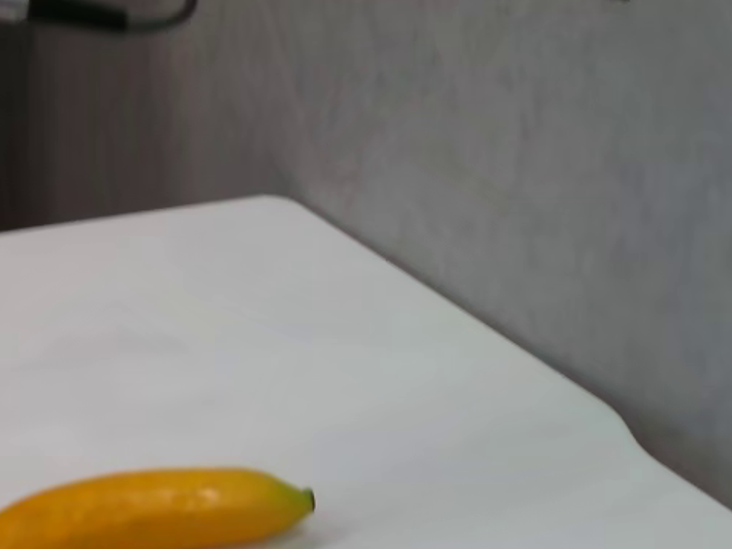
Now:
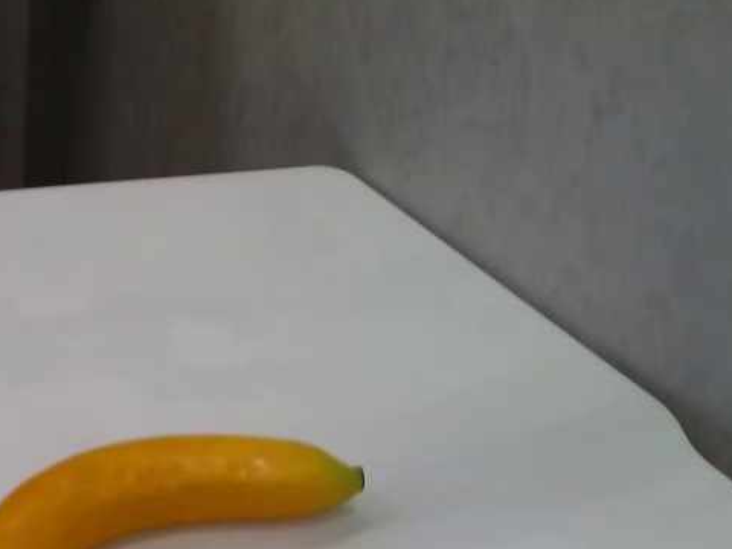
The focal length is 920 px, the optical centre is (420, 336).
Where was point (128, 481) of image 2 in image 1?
[76, 520]
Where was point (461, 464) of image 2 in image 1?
[411, 479]
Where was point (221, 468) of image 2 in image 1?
[169, 501]
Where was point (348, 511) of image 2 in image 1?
[300, 532]
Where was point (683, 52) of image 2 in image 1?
[599, 65]
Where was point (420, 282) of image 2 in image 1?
[366, 304]
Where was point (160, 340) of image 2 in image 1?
[107, 379]
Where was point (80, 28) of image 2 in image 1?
[18, 74]
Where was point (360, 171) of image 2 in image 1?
[303, 198]
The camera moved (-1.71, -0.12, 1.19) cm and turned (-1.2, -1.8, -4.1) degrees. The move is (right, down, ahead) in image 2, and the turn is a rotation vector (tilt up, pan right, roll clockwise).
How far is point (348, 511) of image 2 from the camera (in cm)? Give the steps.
In image 1: (300, 532)
Lens distortion: small
Without the rotation = (300, 532) rotated by (1.2, 1.8, 4.1) degrees = (317, 503)
Shift in x = 317 - 348 = -31 px
Pixels from centre = 317 - 420 = -103 px
Depth = (focal length · move right - pixels from centre · move ahead) / shift = (920 · (-1.71) - (-103) · 1.19) / (-31) = (-1573.2 - (-122.57)) / (-31) = -1450.63 / (-31) = 46.8 cm
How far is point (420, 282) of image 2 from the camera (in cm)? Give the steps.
In image 1: (366, 304)
Lens distortion: small
Without the rotation = (366, 304) rotated by (1.2, 1.8, 4.1) degrees = (398, 282)
Shift in x = 398 - 420 = -22 px
Pixels from centre = 398 - 420 = -22 px
Depth = (focal length · move right - pixels from centre · move ahead) / shift = (920 · (-1.71) - (-22) · 1.19) / (-22) = (-1573.2 - (-26.18)) / (-22) = -1547.02 / (-22) = 70.3 cm
